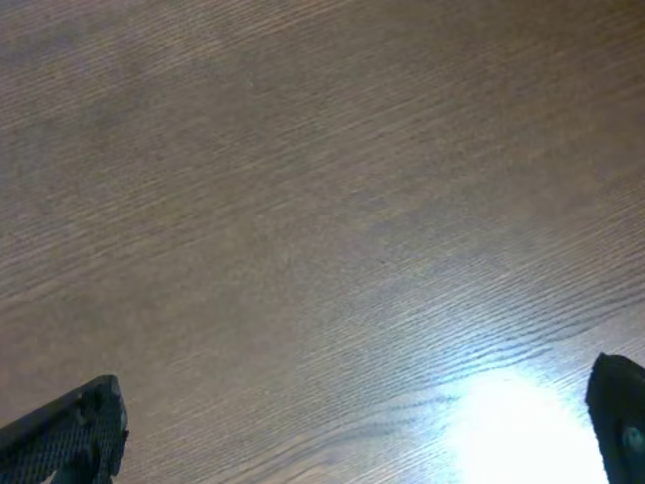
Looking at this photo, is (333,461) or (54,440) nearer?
(54,440)

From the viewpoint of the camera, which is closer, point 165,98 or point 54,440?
point 54,440

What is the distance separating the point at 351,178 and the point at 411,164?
0.043 m

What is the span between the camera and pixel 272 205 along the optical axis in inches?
11.14

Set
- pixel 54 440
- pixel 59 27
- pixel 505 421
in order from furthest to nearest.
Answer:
pixel 505 421, pixel 59 27, pixel 54 440

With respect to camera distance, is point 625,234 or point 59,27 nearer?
point 59,27

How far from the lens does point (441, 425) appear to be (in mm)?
297

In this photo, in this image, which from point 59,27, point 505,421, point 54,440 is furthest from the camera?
point 505,421

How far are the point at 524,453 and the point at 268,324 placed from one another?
0.205 metres

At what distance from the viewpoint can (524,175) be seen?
0.303 meters

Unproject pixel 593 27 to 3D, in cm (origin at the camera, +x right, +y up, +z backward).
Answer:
(19.8, 15.6, -30.9)

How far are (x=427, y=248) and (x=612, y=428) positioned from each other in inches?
8.57

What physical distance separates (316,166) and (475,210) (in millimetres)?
114

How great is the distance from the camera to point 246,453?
0.927 feet

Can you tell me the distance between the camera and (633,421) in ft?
0.242

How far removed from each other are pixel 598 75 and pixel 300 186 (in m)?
0.233

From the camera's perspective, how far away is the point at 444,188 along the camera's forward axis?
0.973 ft

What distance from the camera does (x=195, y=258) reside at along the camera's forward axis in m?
0.278

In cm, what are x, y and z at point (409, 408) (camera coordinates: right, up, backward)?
(5.9, -11.3, -29.5)

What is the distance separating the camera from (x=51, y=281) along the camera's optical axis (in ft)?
0.880

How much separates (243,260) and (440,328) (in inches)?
5.52

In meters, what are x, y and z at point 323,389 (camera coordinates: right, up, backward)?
(0.001, -0.097, -0.288)

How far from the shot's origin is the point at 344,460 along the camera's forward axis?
0.290 meters
